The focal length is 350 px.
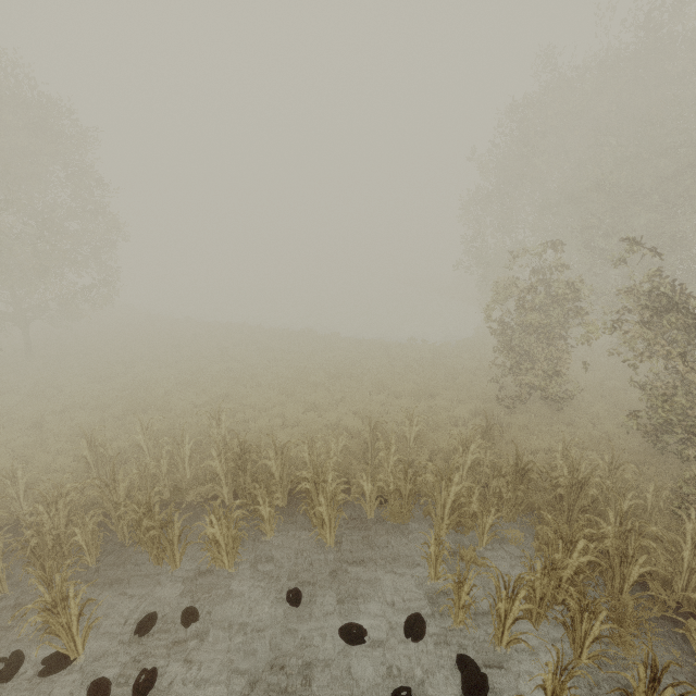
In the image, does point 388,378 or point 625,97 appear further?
point 625,97

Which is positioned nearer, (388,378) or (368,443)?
(368,443)

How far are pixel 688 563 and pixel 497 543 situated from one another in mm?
3056

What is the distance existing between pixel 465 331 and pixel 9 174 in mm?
27493

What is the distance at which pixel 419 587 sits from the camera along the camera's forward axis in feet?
21.5

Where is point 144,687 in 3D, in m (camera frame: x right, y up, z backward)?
(-2.92, -4.86, -4.98)

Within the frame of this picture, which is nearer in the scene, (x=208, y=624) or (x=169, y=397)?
(x=208, y=624)

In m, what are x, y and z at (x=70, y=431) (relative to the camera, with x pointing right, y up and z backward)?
(-8.98, -2.69, -11.24)

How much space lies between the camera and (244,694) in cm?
502

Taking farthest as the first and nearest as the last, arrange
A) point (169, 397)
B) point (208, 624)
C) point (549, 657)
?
1. point (169, 397)
2. point (208, 624)
3. point (549, 657)

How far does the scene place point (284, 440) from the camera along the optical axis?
10719mm

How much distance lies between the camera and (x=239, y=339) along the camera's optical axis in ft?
73.2

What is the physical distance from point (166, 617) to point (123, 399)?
998 cm

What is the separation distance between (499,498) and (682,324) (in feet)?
17.5

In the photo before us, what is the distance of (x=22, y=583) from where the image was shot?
6.64 meters

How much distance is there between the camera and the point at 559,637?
5699 millimetres

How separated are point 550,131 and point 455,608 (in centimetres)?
2431

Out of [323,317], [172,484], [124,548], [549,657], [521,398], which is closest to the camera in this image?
[549,657]

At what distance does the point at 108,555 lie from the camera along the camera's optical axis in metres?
7.23

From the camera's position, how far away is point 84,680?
5191 mm

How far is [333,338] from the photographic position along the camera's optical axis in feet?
76.7

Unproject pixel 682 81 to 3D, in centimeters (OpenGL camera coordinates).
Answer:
(1513, 1208, -1574)
